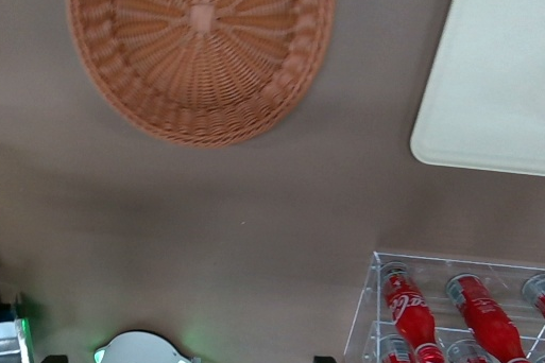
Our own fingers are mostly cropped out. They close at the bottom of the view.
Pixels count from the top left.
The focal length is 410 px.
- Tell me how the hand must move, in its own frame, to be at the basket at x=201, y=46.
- left by 1.5 centimeters / up by 21.9 centimeters / forward by 38.5 centimeters
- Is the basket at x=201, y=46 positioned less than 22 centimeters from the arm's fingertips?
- no
